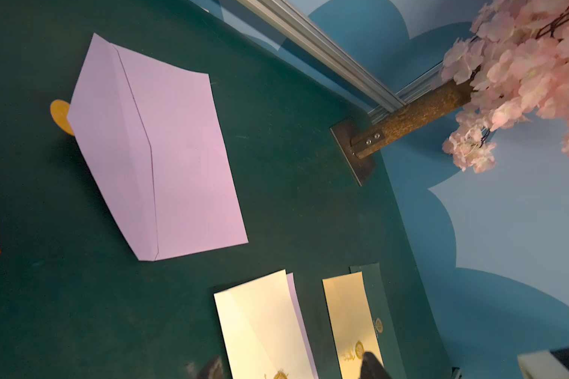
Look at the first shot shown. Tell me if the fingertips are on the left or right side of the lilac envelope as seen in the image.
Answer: right
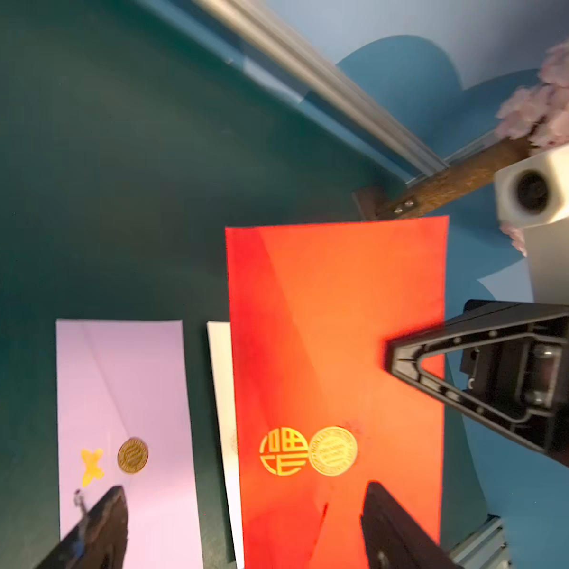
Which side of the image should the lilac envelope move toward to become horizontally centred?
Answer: right
